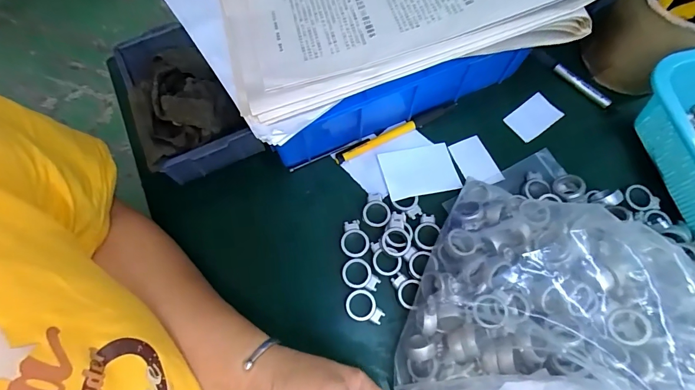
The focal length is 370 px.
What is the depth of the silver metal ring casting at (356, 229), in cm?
33.0
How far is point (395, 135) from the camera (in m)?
0.369
